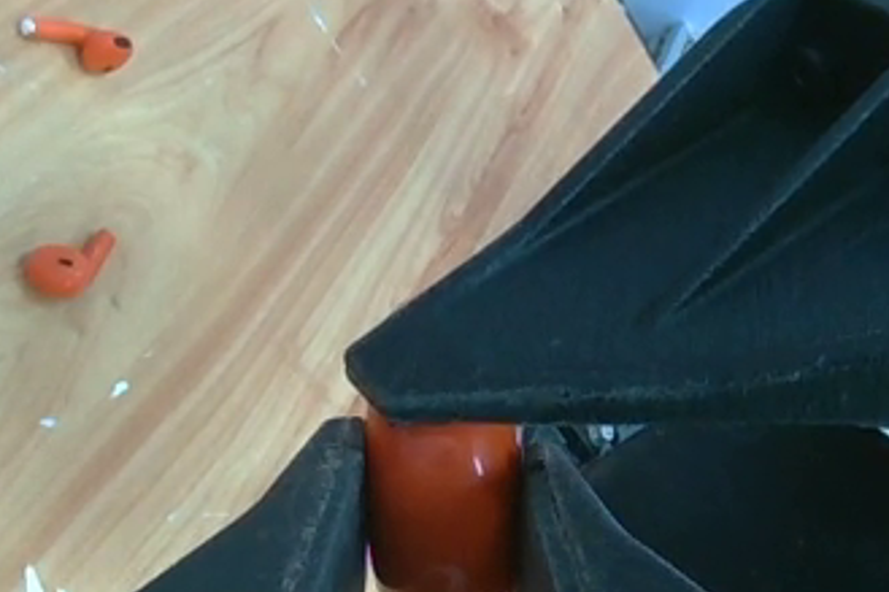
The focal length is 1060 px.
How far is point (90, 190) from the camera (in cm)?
31.8
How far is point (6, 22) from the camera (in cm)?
31.0
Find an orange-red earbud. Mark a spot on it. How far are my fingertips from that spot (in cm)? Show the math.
Where the fingertips would meet: at (441, 449), depth: about 14.9 cm
Orange-red earbud: at (60, 268), depth: about 29.3 cm
Ahead = object depth - fingertip depth = 29.3 - 14.9 = 14.4 cm
Right of the fingertips: about -10.6 cm
Down from the fingertips: about -3.2 cm
Total distance = sqrt(ahead^2 + right^2 + down^2) = sqrt(14.4^2 + (-10.6)^2 + (-3.2)^2) = 18.2 cm
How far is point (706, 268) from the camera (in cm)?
12.4
